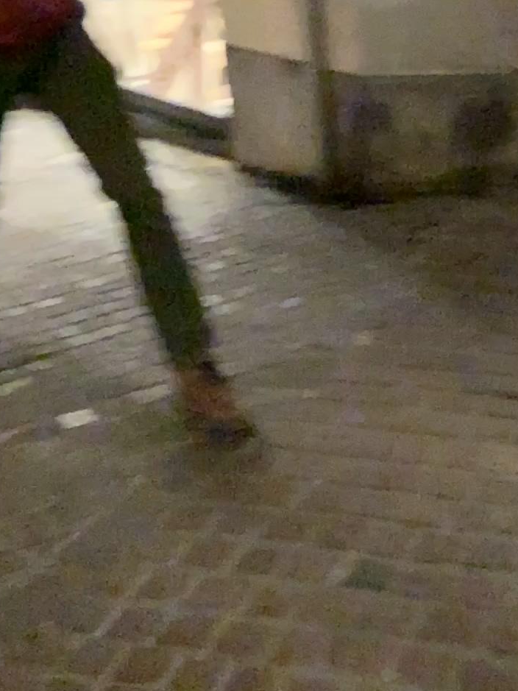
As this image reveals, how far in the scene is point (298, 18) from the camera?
4.27m

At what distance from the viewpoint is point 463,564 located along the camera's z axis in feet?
6.97

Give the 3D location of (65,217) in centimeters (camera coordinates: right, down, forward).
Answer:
(-75, -50, 465)

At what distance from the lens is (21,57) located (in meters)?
2.53

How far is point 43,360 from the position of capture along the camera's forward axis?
3.23 m

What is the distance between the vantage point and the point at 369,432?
8.53 ft

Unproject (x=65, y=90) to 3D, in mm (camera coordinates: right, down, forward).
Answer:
(-429, -571, 2661)

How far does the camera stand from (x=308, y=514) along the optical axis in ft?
7.63

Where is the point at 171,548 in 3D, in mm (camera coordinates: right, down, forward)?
(-170, 395, 2276)

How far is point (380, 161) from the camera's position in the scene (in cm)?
414

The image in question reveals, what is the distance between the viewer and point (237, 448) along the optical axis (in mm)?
2602

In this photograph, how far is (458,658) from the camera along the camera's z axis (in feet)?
6.22

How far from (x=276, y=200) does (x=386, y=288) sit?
1132 millimetres
